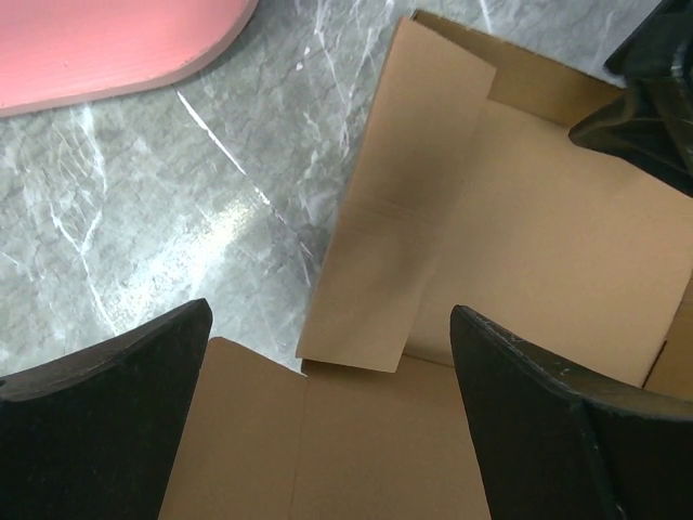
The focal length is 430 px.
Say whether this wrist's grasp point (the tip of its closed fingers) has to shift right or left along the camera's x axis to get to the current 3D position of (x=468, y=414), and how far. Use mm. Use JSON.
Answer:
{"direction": "right", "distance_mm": 43}

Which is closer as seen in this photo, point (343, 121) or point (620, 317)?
point (343, 121)

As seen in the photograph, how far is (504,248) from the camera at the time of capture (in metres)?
0.288

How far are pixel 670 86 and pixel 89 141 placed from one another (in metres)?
0.287

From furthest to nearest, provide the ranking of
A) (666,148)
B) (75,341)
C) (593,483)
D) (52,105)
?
1. (75,341)
2. (52,105)
3. (666,148)
4. (593,483)

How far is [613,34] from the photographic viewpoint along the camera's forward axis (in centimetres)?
27.9

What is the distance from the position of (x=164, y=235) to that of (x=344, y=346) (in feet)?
0.448

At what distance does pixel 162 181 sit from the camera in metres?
0.263

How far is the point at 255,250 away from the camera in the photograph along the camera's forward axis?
0.274m

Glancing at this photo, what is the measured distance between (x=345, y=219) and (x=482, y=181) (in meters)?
0.118

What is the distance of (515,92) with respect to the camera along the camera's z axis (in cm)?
25.4

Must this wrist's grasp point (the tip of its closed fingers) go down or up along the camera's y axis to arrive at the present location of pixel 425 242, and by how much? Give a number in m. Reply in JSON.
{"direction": "up", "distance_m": 0.029}

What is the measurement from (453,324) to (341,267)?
8.3cm

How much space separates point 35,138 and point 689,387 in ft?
1.475

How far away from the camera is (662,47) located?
133 mm

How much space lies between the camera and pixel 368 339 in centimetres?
22.8

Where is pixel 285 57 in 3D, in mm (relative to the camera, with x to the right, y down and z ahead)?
(-37, -127, 261)

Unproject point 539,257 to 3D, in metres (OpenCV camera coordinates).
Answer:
(0.134, -0.004, 0.291)

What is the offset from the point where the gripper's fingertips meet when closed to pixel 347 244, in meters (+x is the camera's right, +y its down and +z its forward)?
(0.007, -0.027, 0.067)

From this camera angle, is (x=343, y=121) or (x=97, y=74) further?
(x=343, y=121)

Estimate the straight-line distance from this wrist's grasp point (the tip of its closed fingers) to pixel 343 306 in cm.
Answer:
7.3

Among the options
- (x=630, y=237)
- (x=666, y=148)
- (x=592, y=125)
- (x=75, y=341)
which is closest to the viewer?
(x=666, y=148)

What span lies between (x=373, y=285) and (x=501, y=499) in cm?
13.4

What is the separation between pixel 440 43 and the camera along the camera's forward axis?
20.9 cm

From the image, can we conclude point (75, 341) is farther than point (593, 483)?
Yes

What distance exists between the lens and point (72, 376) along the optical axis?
81mm

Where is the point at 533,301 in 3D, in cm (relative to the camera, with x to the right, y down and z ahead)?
(13.2, 2.7, 29.6)
